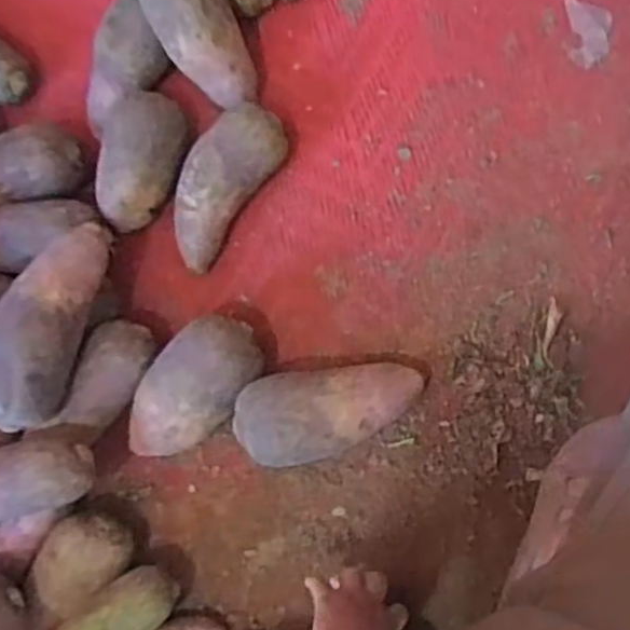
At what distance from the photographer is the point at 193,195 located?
30.12 inches

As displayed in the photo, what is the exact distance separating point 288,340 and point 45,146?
0.286 m

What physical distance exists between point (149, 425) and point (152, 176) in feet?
0.782

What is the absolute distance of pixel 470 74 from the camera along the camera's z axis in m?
0.765

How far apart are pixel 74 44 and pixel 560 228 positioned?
54.0cm

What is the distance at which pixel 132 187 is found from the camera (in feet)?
2.546

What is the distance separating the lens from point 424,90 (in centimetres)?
77.5

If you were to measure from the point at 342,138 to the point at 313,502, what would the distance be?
36.6cm

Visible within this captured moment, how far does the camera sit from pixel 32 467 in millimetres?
695

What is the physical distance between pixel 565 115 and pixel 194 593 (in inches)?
23.53

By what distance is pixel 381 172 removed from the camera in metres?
0.777

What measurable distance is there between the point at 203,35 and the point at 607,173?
40.1 cm

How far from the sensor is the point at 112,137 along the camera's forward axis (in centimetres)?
78.2

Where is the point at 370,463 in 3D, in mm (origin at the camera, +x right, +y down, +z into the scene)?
(59, 148, 734)

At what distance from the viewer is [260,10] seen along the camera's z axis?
31.51 inches

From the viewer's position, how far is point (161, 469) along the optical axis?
78.6 centimetres

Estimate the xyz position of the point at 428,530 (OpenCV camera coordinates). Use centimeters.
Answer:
(11.3, 21.0, 70.7)

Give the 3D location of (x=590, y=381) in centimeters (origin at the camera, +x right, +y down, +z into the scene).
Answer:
(27.0, 6.4, 68.9)
